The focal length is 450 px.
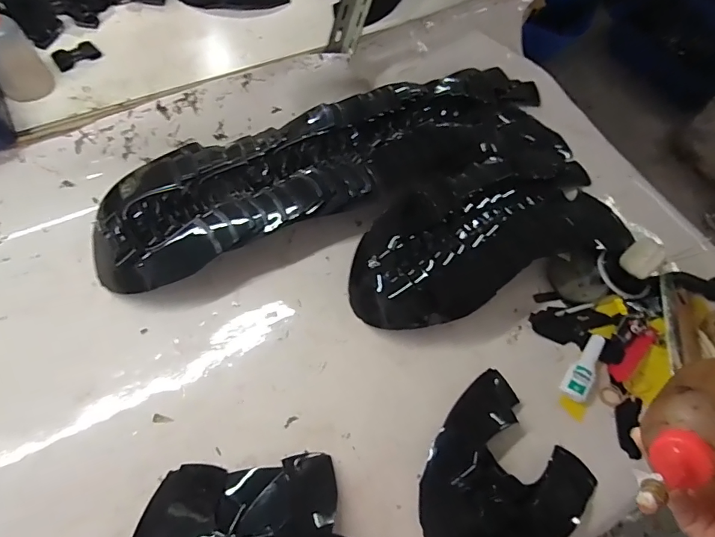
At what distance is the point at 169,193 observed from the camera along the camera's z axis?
59.3 centimetres

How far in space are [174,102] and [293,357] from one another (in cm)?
41.2

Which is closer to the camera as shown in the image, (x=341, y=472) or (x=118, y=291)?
(x=341, y=472)

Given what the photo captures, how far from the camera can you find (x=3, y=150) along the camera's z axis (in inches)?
22.52

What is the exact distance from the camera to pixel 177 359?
0.557 metres

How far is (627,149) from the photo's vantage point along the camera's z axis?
168.8 cm

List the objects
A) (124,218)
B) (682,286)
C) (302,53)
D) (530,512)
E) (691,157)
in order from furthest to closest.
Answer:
(691,157)
(302,53)
(682,286)
(124,218)
(530,512)

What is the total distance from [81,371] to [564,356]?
61.5 centimetres

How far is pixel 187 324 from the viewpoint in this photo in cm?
58.2

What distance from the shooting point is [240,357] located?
22.25 inches

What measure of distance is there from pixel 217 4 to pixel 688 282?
0.838 meters

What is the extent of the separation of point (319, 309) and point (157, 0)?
0.575m

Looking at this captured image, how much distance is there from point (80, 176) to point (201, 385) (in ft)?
1.158

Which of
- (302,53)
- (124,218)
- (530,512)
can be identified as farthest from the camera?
(302,53)

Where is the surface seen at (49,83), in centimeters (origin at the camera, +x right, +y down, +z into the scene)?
(-43.1, -25.8, 60.9)

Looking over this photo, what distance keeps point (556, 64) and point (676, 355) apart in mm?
1461

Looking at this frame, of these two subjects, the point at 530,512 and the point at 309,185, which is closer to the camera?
the point at 530,512

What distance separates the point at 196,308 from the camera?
0.594m

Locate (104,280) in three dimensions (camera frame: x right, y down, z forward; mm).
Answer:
(-342, 17, 592)

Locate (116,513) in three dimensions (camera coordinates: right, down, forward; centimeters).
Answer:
(-26.0, 26.4, 47.1)

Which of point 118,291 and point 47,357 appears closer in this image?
point 47,357

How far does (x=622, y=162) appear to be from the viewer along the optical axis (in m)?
0.758

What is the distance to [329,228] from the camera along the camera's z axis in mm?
657
